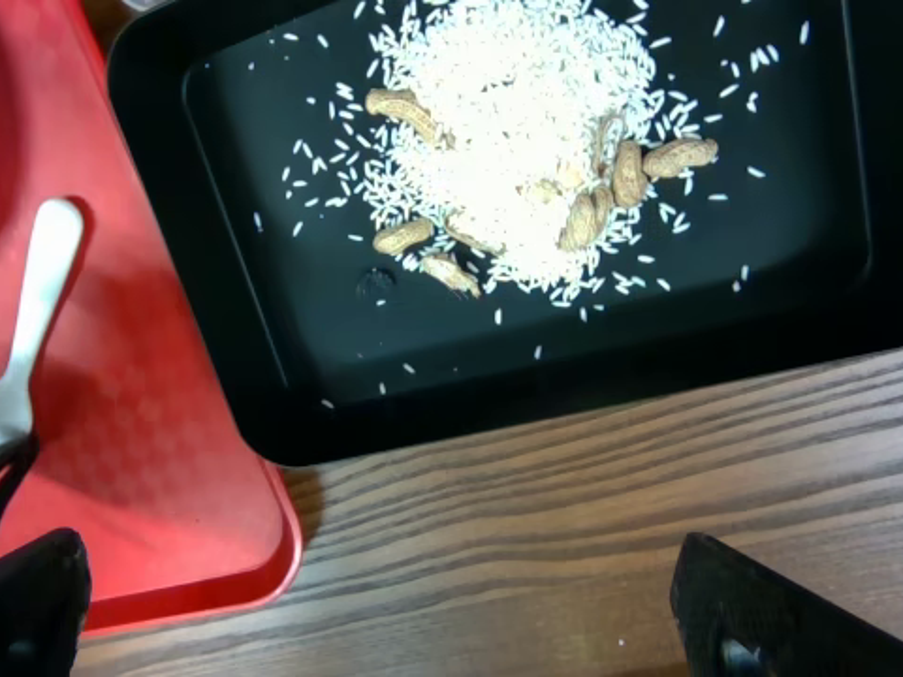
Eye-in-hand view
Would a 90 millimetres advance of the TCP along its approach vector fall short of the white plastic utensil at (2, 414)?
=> yes
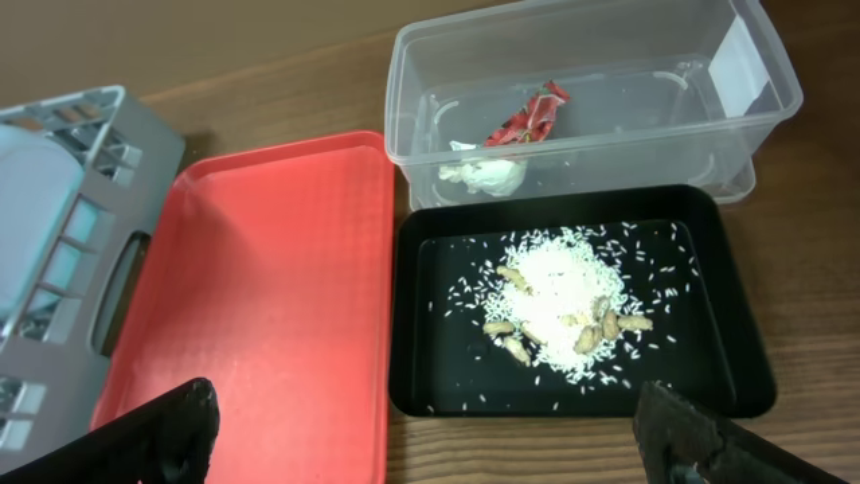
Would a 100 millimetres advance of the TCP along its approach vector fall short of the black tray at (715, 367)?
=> yes
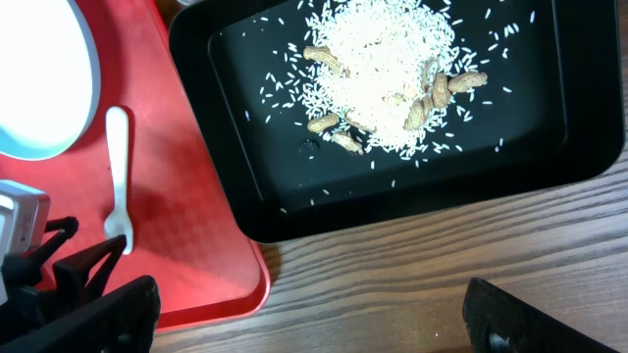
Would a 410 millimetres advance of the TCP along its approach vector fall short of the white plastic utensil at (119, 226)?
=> no
